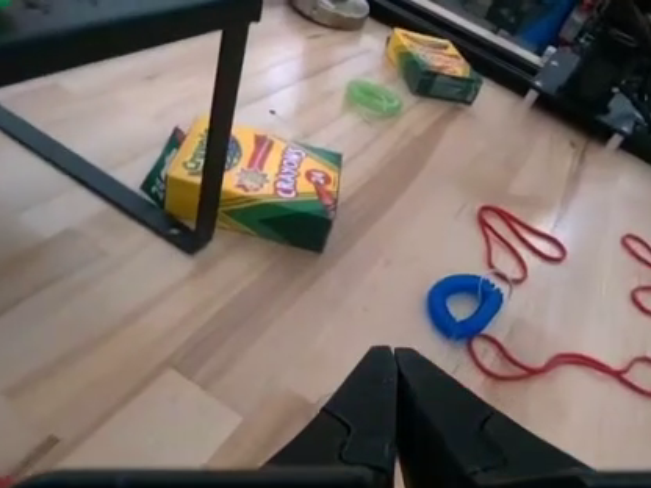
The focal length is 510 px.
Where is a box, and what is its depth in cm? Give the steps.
Position in the image: (440, 75)
Edge pixels: (387, 56), (481, 79)
Span in pixels = √((481 - 387)² + (79 - 56)²) = 97 px
Actual span ≈ 10.5 cm
Depth = focal length · actual span / span in pixels = 510 · 10.5 / 97 = 55.2 cm
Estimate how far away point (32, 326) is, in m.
0.220
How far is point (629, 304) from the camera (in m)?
0.369
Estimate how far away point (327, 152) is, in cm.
33.4
